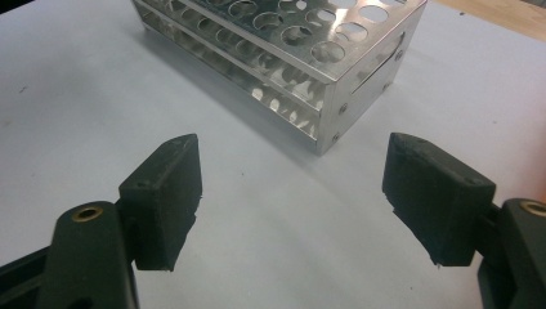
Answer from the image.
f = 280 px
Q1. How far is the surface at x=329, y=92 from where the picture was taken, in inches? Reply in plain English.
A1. Seen from the camera, the surface at x=329, y=92 lies at a depth of 6.1 inches.

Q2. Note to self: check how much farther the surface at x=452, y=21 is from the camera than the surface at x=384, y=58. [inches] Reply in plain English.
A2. From the camera, the surface at x=452, y=21 is more distant than the surface at x=384, y=58 by 3.7 inches.

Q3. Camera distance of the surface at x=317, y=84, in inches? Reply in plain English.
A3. The distance from the camera to the surface at x=317, y=84 is 7.1 inches.

